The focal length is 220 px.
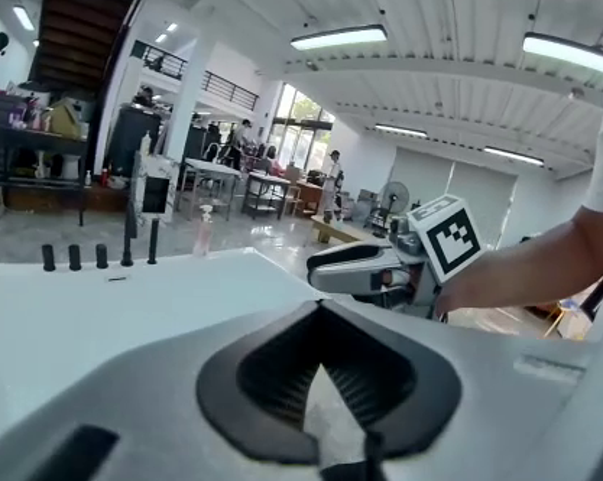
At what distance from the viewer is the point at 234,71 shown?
198.73 inches

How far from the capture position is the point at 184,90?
2191 mm

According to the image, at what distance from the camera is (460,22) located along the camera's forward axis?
1.09m

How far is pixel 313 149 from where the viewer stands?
16.016ft

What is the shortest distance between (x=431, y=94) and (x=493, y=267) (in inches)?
153.13

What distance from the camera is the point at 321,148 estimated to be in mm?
4746

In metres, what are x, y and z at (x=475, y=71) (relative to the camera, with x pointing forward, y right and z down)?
(1.574, 1.988, -1.822)

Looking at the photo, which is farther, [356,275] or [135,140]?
[135,140]

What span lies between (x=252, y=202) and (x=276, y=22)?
9.624 ft

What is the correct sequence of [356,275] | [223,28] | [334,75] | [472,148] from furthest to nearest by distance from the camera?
[472,148] → [334,75] → [223,28] → [356,275]

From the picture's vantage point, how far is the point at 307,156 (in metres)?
4.99

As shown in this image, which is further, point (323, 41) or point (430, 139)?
point (430, 139)

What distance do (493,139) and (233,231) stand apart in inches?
199.84

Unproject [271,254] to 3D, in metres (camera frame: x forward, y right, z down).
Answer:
(2.731, -0.374, 0.183)

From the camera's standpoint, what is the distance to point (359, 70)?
7.905ft

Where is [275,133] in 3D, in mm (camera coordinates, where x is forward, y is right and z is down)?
(5345, -722, -2833)

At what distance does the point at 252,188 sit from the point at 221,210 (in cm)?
69.9

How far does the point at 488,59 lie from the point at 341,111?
3.25m

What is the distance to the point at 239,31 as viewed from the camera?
7.335 ft

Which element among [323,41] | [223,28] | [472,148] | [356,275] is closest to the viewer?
[356,275]

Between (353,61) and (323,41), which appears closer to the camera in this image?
(323,41)

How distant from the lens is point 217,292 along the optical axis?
2.939ft

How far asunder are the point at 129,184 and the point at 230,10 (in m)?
2.64
